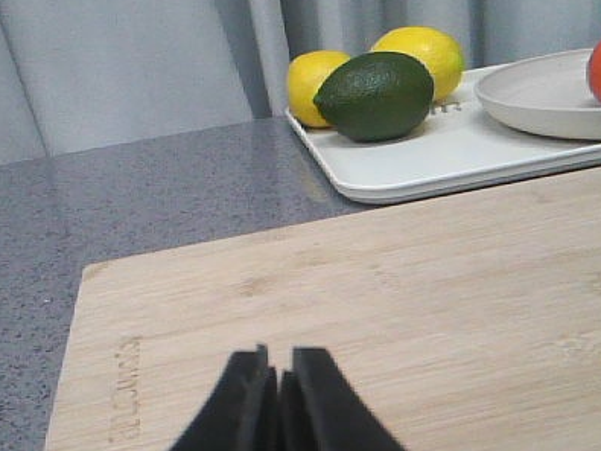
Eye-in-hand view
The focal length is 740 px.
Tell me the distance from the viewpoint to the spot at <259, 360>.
11.8 cm

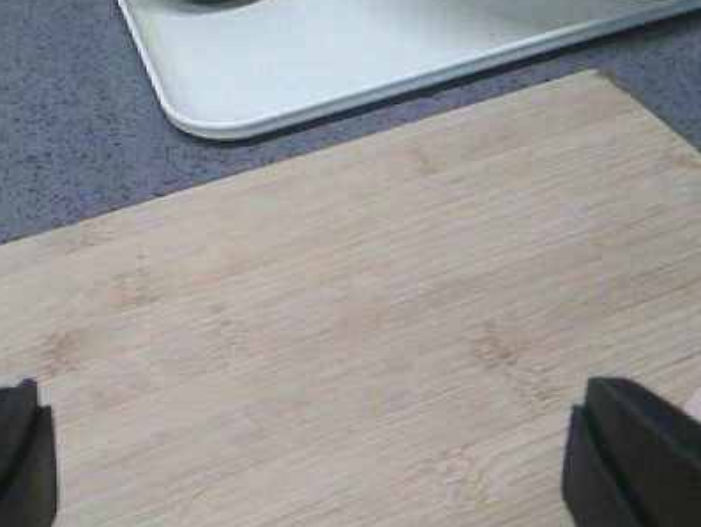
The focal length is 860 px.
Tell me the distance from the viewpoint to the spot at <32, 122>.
40.8 cm

